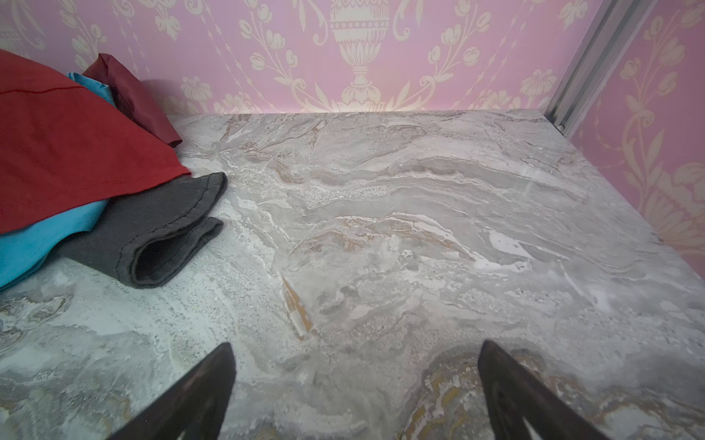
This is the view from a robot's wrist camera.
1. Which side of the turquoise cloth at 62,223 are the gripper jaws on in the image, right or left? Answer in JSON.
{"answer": "right"}
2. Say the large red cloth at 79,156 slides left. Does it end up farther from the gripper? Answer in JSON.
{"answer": true}
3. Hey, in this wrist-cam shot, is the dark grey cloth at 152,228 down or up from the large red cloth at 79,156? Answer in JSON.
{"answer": "down"}
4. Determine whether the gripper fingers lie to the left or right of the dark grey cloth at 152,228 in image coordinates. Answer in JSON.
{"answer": "right"}
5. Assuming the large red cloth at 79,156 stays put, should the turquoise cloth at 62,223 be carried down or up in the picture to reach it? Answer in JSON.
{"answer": "up"}
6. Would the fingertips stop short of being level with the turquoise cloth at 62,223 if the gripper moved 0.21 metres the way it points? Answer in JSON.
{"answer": false}
